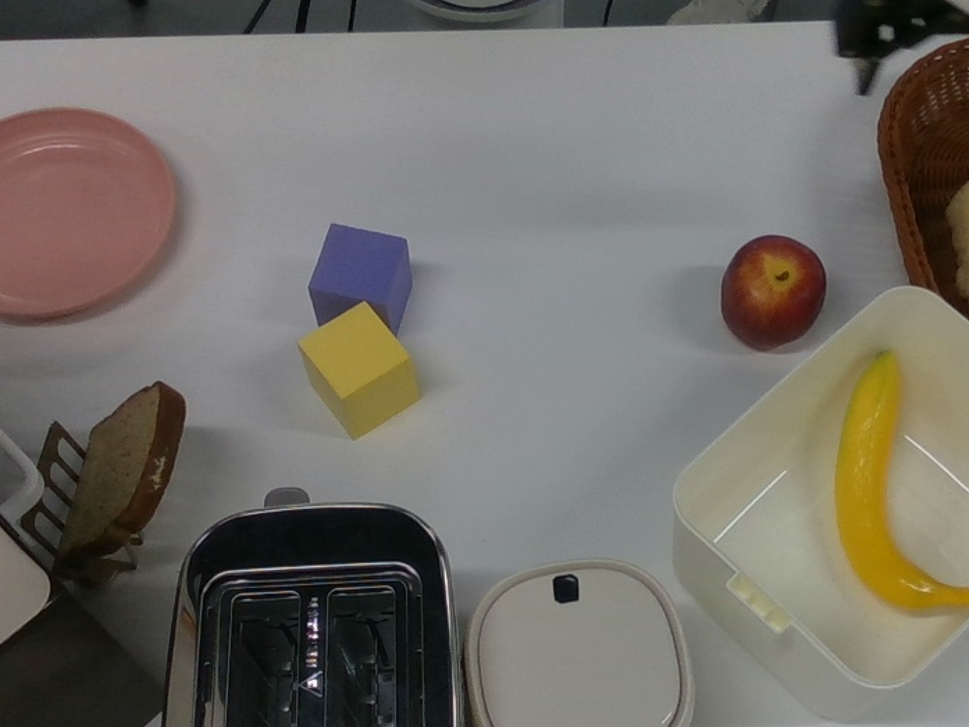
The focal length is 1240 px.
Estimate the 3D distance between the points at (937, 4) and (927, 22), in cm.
1.1
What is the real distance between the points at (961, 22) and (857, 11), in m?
0.065
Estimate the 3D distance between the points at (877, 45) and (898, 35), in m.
0.015
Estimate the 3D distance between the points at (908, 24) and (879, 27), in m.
0.022
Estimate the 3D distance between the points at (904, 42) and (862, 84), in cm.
5.6
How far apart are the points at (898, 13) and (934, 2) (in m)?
0.032
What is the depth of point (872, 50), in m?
0.748
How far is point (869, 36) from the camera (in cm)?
74.9
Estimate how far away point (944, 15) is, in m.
0.707
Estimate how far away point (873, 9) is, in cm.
71.0
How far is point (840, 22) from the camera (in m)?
0.748
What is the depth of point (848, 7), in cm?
72.5
